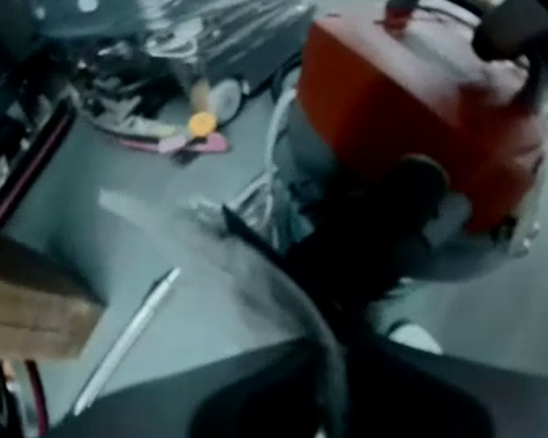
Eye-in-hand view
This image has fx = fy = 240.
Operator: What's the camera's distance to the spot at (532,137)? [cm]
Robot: 8.2 centimeters
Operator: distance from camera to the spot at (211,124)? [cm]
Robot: 53.3 centimeters
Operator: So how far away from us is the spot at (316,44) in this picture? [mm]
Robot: 124 millimeters
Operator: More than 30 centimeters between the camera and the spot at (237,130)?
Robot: yes
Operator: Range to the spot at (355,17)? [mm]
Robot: 129 millimeters
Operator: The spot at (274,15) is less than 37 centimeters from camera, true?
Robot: no
